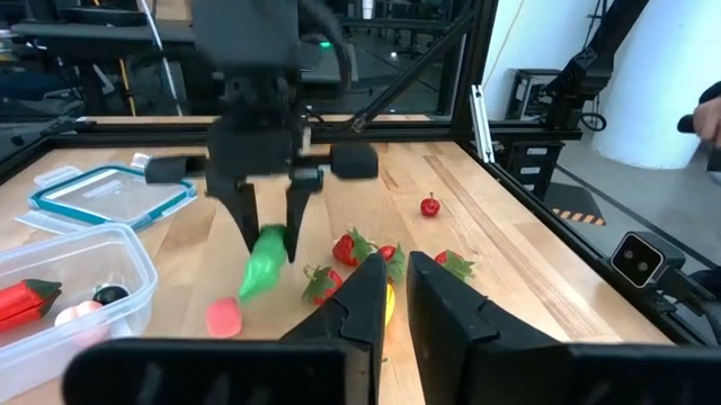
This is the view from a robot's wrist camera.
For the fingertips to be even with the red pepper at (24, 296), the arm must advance 0.145 m.
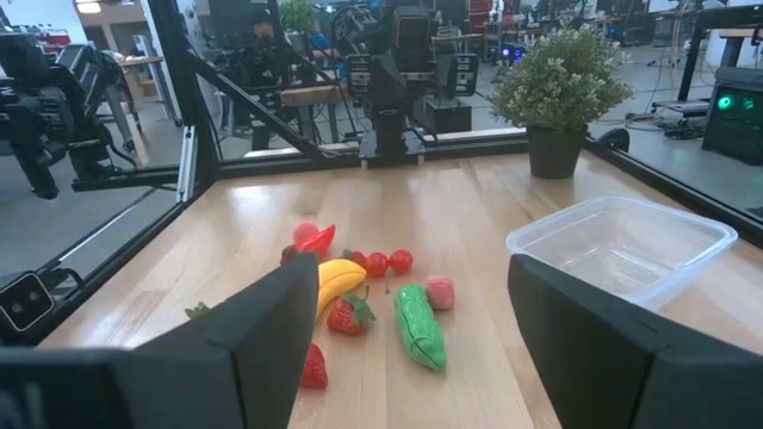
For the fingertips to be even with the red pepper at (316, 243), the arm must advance 0.313 m.
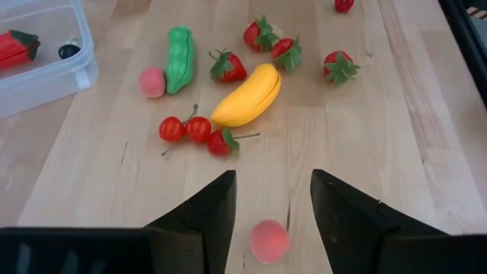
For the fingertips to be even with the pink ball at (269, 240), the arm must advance 0.056 m.
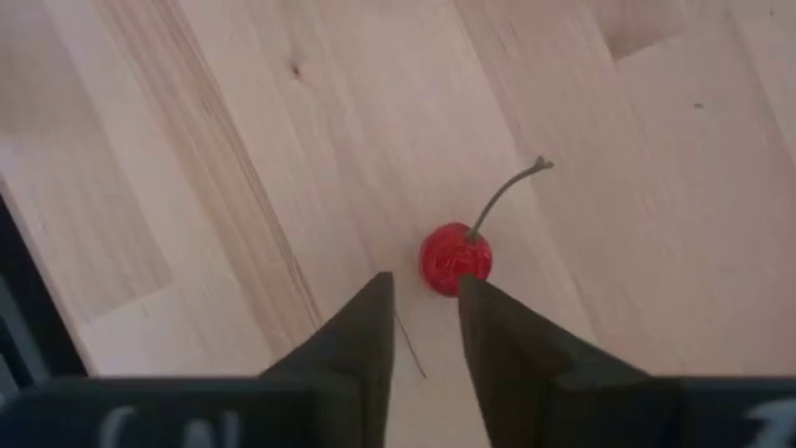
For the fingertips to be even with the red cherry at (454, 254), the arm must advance 0.037 m.
